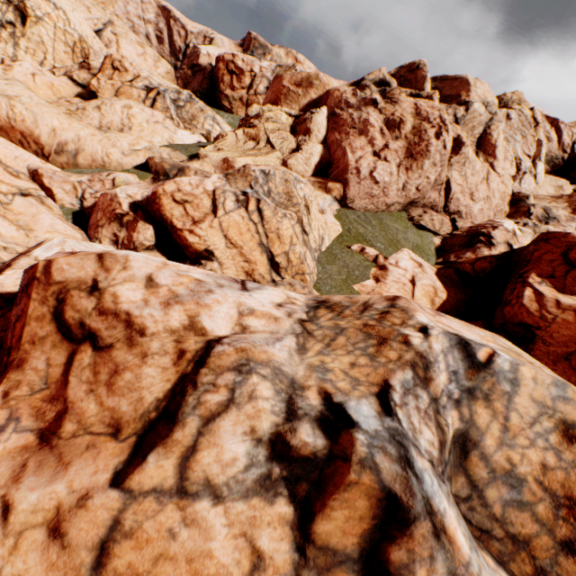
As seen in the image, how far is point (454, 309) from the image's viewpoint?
38.8 feet

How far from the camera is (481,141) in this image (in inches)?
707

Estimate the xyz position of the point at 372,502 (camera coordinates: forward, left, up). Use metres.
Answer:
(2.89, -0.85, -2.16)

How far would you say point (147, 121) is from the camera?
49.0 ft

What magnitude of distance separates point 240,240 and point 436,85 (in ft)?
61.3

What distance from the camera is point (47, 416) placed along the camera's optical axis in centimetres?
381

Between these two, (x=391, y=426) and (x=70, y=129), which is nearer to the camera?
(x=391, y=426)

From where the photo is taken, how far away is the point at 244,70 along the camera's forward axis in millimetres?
63812

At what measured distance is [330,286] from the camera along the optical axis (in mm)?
11070

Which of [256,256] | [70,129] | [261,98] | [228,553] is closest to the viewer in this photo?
[228,553]

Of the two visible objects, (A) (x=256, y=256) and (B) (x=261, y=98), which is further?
(B) (x=261, y=98)

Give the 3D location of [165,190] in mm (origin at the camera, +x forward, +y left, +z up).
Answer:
(8844, 3772, 2999)

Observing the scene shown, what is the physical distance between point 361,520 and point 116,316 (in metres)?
3.99

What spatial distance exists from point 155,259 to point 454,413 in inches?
202

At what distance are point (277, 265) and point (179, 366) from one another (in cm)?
657

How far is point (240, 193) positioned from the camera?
950 centimetres

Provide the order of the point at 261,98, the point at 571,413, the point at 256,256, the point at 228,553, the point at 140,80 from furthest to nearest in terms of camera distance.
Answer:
the point at 261,98, the point at 140,80, the point at 256,256, the point at 571,413, the point at 228,553

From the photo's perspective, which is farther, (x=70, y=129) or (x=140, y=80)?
(x=140, y=80)

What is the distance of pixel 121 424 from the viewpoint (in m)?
3.67

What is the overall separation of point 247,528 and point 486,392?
3772mm

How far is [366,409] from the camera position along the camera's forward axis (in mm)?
3523

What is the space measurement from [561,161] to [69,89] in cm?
5078

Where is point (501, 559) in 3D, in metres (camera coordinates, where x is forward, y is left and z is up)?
(3.59, -2.67, -3.39)
